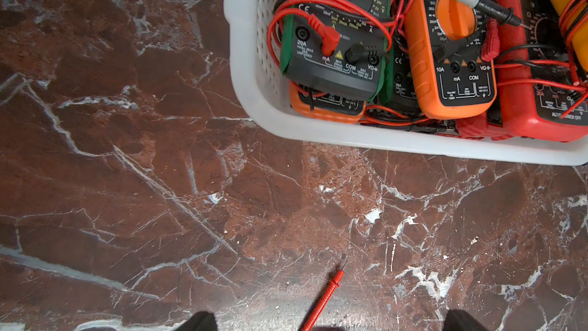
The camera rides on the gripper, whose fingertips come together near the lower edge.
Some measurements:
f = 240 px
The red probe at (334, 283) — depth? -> roughly 0.259 m
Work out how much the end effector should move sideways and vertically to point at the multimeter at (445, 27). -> right: 0.103 m, then up: 0.112 m
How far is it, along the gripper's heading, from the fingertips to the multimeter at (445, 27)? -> roughly 0.185 m
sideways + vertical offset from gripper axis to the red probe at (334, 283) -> right: 0.006 m, then down: 0.115 m
